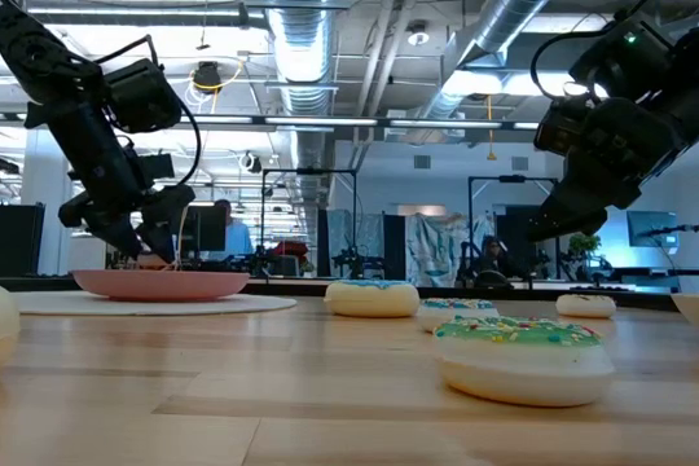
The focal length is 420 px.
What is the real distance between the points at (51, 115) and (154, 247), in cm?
17.5
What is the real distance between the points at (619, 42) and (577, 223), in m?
0.172
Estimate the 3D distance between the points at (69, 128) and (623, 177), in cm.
51.7
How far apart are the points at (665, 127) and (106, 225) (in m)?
0.560
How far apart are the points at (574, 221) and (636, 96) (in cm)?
13.5
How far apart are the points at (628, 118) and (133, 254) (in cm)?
53.7
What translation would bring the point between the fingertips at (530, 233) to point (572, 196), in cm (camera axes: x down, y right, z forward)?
-3.4, 2.6, -2.4
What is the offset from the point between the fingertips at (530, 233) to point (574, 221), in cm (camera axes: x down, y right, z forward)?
-1.1, 4.7, 0.8
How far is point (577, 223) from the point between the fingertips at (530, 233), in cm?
5.2
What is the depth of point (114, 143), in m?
0.466
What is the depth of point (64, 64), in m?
0.424
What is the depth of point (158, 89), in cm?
46.6
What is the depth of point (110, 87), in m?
0.455
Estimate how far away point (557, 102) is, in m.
0.406
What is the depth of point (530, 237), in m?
0.413
